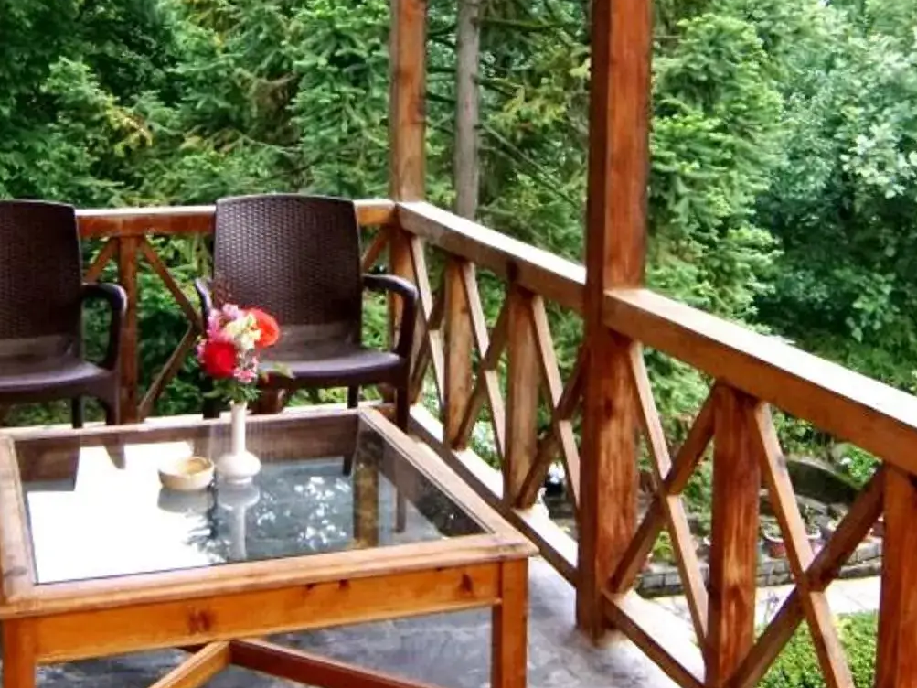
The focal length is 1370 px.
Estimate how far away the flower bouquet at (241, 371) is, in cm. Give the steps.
Edge pixels: (244, 305), (217, 483)
True size ≈ 38.7 cm
Apparent size = √((244 - 217)² + (483 - 305)²) = 180 px
Distance = focal length × true size / apparent size = 1370 × 38.7 / 180 = 294.6 cm
